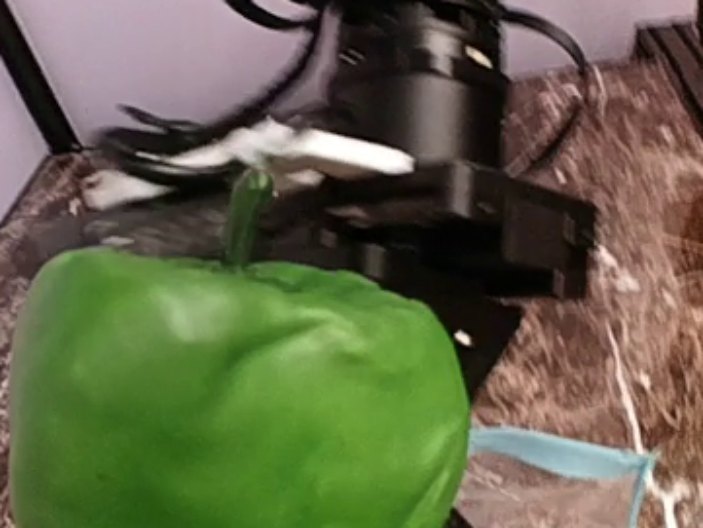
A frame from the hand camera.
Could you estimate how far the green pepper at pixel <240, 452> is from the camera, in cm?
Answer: 7.2
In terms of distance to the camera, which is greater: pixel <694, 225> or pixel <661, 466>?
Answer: pixel <694, 225>
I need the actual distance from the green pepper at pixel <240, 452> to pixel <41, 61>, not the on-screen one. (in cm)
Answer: 84.9
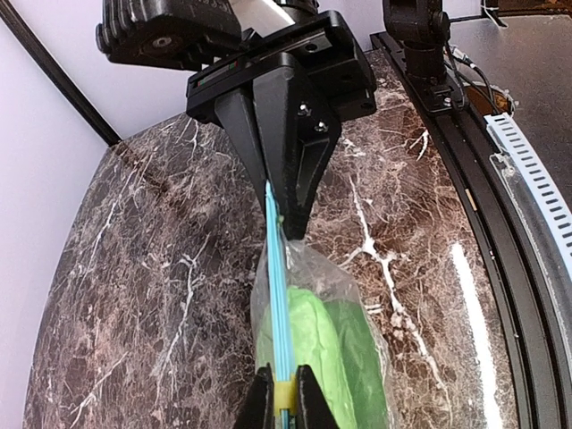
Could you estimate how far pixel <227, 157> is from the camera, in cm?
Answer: 48.3
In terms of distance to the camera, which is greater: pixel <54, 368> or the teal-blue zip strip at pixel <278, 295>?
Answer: pixel <54, 368>
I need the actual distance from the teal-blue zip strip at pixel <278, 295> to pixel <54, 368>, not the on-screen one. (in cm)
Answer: 50.2
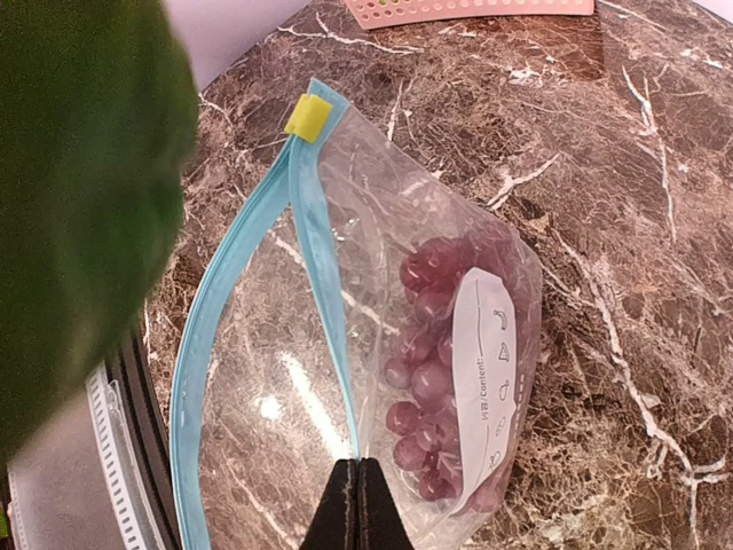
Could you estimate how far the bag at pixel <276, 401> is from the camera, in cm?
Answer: 28.6
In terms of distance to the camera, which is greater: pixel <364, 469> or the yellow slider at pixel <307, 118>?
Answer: yellow slider at pixel <307, 118>
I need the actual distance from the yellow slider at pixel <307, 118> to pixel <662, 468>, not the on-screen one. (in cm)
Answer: 25.5
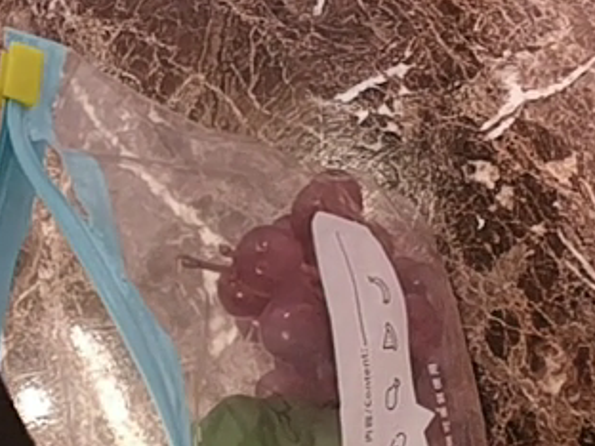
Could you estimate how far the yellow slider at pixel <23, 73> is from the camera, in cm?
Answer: 13.0
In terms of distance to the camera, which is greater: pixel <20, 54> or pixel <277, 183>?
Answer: pixel <277, 183>
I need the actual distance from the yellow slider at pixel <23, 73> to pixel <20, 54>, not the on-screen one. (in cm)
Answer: 0.5
